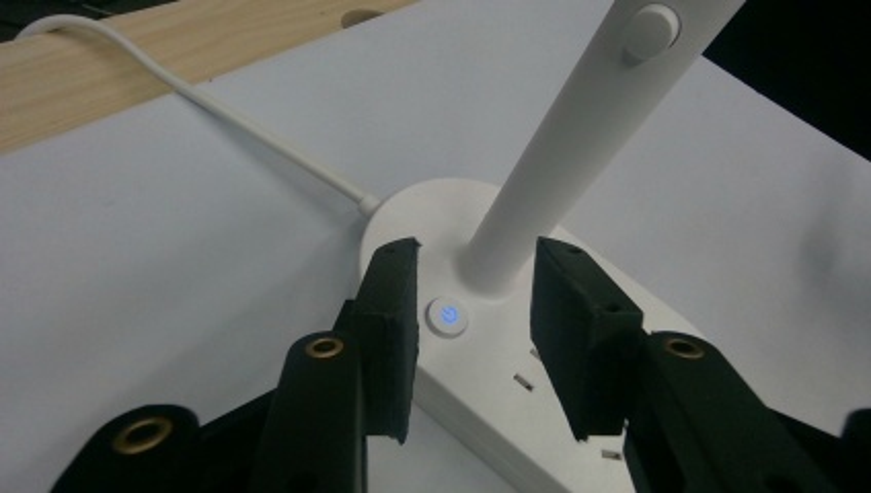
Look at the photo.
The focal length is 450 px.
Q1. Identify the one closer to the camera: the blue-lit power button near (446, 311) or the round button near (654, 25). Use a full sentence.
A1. Weighing the blue-lit power button near (446, 311) against the round button near (654, 25) for camera distance, the nearer is the round button.

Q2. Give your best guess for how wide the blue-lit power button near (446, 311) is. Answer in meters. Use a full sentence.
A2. The physical width of the blue-lit power button near (446, 311) comes out to 0.016 m.

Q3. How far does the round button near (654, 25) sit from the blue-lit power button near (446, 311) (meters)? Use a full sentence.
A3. The blue-lit power button near (446, 311) and the round button near (654, 25) sit about 0.110 m from each other.

